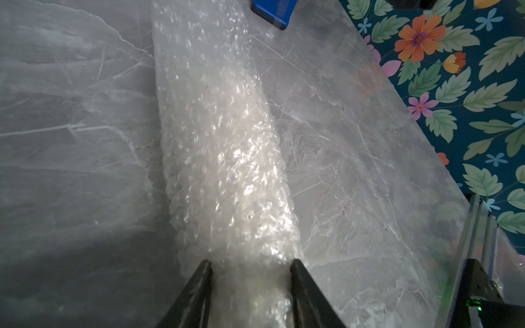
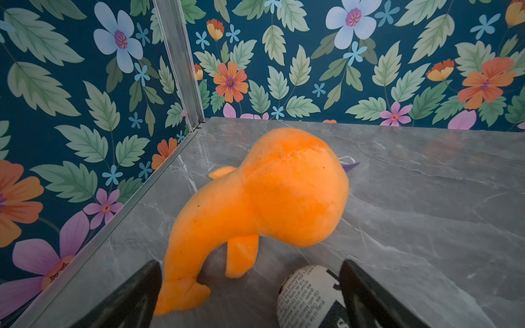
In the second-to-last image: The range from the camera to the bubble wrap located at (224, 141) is 10.3 centimetres.
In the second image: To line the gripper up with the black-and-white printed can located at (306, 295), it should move 4.1 centimetres to the right and 6.2 centimetres down.
